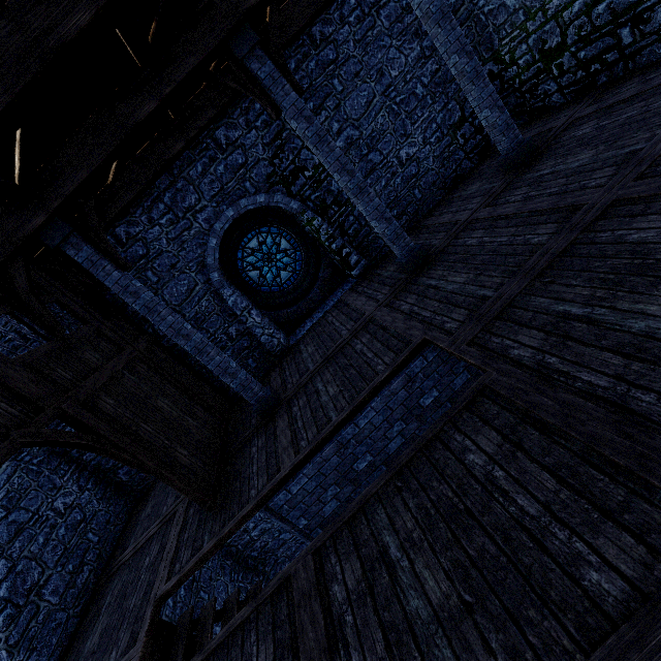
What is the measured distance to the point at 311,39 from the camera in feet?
27.3

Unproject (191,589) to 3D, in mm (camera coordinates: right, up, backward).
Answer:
(-3888, -7241, -9250)

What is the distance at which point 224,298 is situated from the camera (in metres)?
9.23

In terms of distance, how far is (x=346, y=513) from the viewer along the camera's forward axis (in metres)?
3.72

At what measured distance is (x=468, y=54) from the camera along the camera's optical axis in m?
6.55

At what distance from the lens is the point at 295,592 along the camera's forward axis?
3.44 m

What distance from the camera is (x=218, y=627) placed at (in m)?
9.02

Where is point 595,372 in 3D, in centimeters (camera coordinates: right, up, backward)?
(231, -37, -289)

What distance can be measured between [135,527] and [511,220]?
437 inches

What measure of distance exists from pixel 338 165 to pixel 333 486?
233 inches

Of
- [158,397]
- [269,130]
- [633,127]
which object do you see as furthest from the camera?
[269,130]

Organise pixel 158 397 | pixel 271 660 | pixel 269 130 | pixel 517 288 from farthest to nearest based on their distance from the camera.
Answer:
pixel 269 130 → pixel 158 397 → pixel 517 288 → pixel 271 660

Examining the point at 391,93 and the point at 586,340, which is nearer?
the point at 586,340

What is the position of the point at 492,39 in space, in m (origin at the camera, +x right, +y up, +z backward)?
(4.14, 7.45, -8.47)

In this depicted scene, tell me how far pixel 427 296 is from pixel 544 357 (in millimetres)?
2955

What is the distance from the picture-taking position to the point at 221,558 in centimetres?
1087

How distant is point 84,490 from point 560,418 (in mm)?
11280

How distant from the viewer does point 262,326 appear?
9.50 meters

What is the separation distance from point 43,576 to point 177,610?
10.8ft

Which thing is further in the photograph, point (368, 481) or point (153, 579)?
point (153, 579)

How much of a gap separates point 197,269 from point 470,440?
810cm

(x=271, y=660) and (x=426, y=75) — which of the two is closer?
(x=271, y=660)

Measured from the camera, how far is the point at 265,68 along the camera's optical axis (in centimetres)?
589
